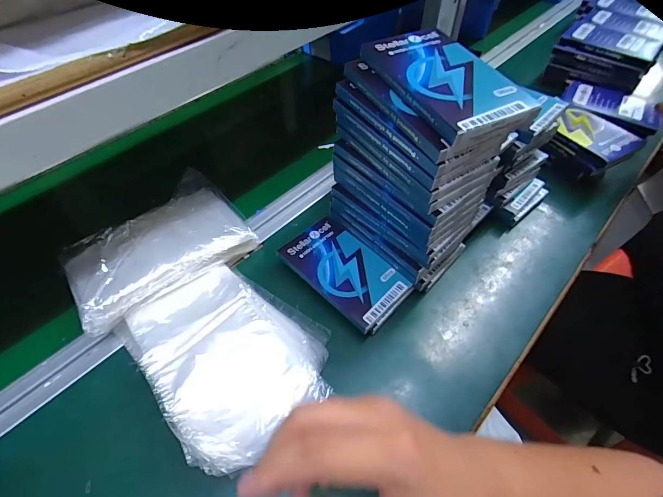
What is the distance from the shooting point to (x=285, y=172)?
1.697 feet

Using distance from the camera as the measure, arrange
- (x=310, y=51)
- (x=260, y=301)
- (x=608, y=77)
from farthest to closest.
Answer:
(x=310, y=51)
(x=608, y=77)
(x=260, y=301)

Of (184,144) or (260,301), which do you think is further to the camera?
(184,144)

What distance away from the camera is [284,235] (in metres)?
0.446

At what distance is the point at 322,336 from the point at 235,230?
0.526 ft

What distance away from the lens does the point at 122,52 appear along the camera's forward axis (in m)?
0.253

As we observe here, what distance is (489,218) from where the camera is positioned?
0.436m

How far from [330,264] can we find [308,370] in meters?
0.113

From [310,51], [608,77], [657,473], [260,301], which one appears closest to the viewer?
[657,473]

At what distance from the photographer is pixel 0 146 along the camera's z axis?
22.8cm

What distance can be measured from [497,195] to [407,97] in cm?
21.2

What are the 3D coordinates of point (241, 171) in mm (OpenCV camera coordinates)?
(-208, -178, 812)

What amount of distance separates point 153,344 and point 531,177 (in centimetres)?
46.6

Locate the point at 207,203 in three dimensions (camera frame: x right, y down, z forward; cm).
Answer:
(-15.6, -5.6, 43.9)

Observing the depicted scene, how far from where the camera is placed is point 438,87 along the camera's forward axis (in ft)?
0.866

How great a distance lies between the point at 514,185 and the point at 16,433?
0.564m

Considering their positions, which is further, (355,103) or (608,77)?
(608,77)

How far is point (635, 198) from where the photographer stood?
22.02 inches

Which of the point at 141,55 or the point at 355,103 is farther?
the point at 355,103

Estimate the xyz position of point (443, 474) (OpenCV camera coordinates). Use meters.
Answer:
(0.055, 0.112, 0.173)

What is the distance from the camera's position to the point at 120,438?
1.102 feet

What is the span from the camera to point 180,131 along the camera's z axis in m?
0.594

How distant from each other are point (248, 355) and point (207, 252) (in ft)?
0.403
